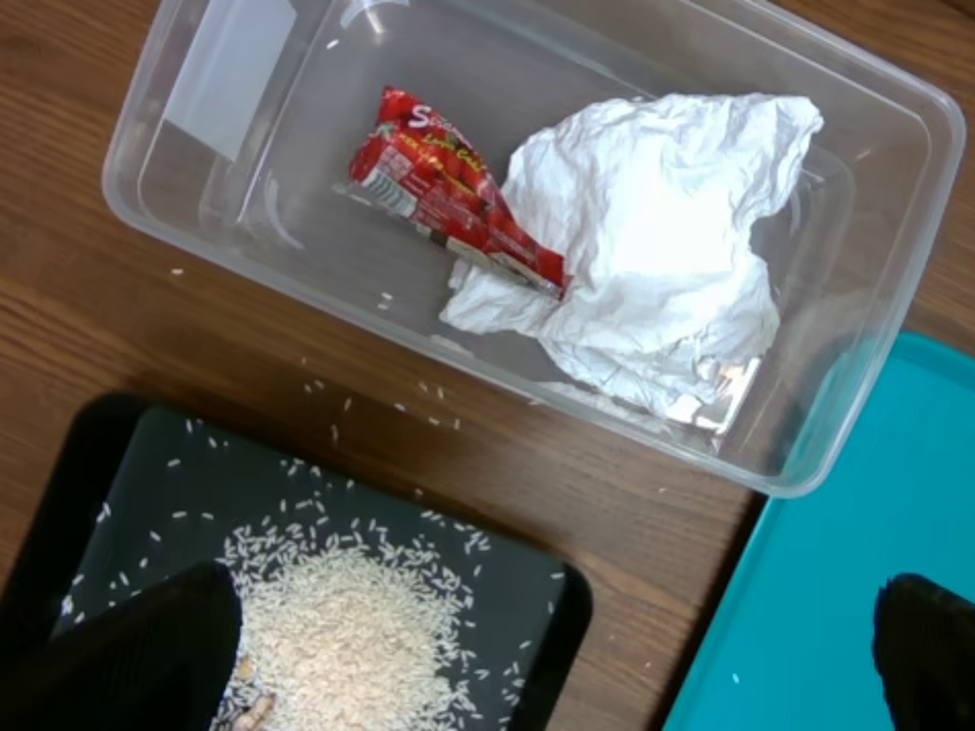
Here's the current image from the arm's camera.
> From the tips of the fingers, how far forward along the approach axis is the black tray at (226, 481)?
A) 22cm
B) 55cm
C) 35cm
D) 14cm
A)
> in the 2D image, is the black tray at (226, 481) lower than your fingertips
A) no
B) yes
A)
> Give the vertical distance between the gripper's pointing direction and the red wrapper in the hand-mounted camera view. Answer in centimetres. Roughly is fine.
1cm up
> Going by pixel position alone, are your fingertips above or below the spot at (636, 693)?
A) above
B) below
A)
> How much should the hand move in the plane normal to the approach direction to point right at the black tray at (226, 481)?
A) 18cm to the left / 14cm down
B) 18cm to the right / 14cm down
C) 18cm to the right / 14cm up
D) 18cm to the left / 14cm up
A)
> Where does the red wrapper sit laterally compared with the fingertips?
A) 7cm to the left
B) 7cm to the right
A)
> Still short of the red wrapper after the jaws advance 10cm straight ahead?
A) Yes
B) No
A)
